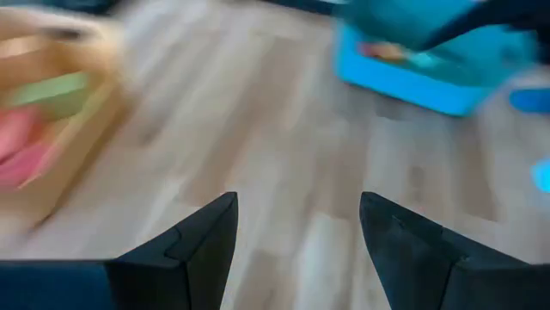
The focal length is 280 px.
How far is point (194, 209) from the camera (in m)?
0.254
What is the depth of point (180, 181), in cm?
27.0
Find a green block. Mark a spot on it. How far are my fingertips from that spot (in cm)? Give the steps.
Where the fingertips would meet: pixel (302, 206), depth ≈ 11.0 cm
Green block: pixel (58, 93), depth ≈ 27.3 cm
Forward = object depth - fingertip depth = 27.3 - 11.0 = 16.3 cm
Right of the fingertips ≈ -22.7 cm
Down from the fingertips ≈ -8.2 cm
Distance = sqrt(forward^2 + right^2 + down^2) = sqrt(16.3^2 + (-22.7)^2 + (-8.2)^2) = 29.1 cm
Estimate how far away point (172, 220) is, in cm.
24.7
